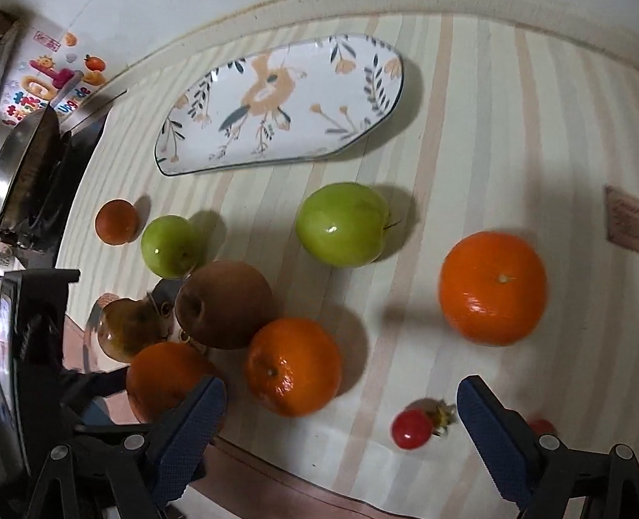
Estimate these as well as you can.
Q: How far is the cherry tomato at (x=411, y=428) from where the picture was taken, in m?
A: 0.150 m
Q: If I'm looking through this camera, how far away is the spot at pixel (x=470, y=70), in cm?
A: 21.3 cm
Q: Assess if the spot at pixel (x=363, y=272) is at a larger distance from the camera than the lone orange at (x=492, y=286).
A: Yes
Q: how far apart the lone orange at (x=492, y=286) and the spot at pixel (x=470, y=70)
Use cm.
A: 21.2 cm
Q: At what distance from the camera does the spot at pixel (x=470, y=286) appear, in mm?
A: 140 mm
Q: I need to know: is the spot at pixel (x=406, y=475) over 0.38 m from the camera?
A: No
